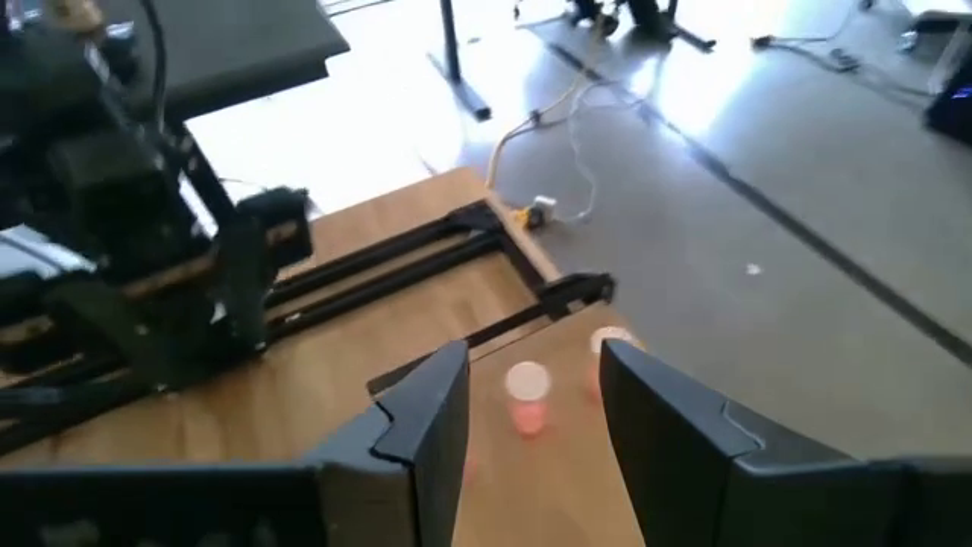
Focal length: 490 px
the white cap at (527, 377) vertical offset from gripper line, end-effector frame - Down 4.3 inches.
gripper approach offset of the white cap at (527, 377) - 6.4 inches.
